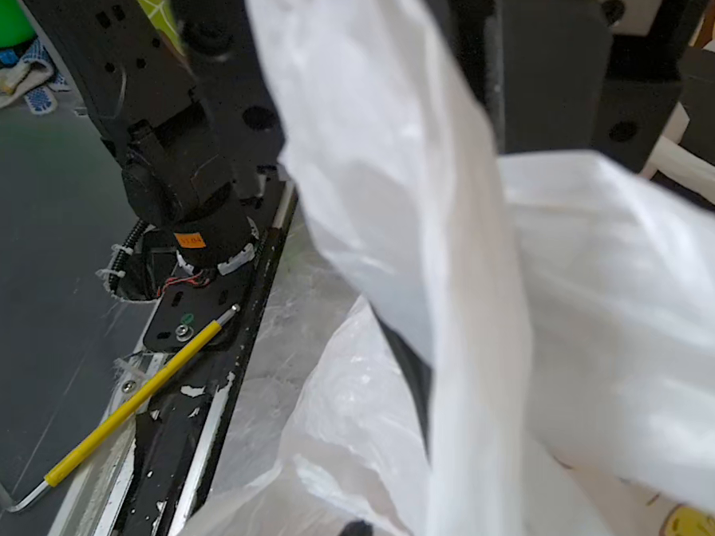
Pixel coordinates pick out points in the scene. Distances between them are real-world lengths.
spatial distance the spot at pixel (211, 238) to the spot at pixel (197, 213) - 29 millimeters.
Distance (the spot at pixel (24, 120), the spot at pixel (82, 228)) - 253 millimeters.
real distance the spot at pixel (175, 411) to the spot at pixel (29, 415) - 113 millimeters.
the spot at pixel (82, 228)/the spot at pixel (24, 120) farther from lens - The spot at pixel (24, 120).
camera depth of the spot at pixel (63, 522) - 405 millimeters.
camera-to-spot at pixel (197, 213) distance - 465 millimeters.
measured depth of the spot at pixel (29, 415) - 469 millimeters.
